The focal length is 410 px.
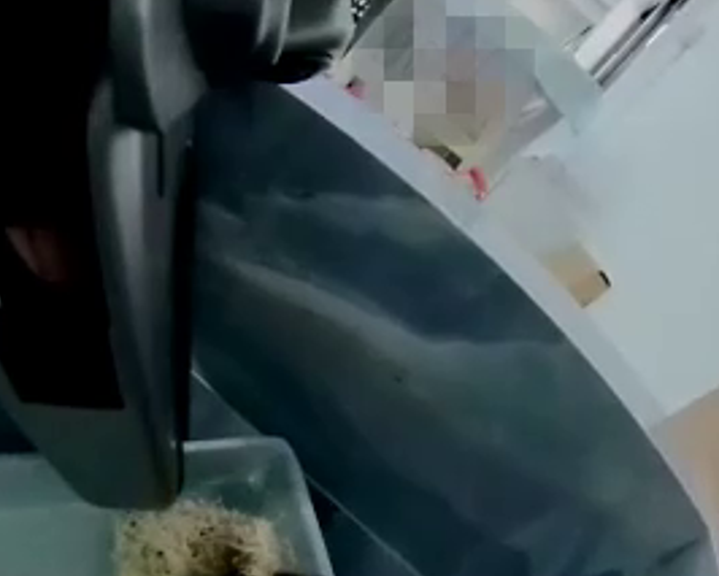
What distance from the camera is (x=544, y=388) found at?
12.6 cm

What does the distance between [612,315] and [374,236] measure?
616 mm

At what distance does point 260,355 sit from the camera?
15.7 cm

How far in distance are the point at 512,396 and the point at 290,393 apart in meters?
0.09

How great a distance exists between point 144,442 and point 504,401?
11.2cm

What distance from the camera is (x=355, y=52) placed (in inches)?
39.87

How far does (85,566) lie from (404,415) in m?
0.12

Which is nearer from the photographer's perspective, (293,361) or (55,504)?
(55,504)

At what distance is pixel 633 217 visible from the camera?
766 mm

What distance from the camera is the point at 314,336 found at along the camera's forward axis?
0.478 feet

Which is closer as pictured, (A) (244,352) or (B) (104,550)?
(B) (104,550)

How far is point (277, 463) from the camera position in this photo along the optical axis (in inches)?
5.20

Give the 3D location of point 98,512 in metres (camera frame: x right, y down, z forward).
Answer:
(-0.087, 0.074, 0.105)

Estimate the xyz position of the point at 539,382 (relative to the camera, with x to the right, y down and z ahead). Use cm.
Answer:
(5.8, 2.8, 12.6)

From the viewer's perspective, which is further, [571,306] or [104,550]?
[571,306]

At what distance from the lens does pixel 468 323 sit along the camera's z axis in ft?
0.41

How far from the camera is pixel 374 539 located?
0.592 ft

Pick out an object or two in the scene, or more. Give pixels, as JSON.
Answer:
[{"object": "scrubber", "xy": [193, 547]}]
